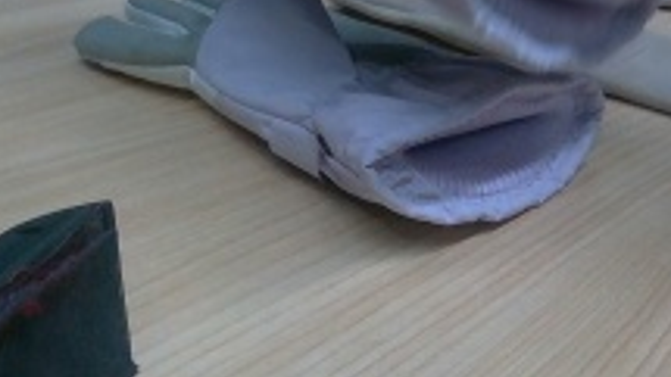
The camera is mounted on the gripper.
* **farthest of the surface at <135, 57> and the surface at <182, 182>:** The surface at <135, 57>.
* **depth order the surface at <173, 29> vs the surface at <32, 179> - farther:** The surface at <173, 29>.
* **the surface at <257, 172> z-depth:** 26.0 cm.
* **the surface at <650, 179> observed depth:** 25.5 cm.
* **camera depth of the surface at <329, 147>:** 22.6 cm.
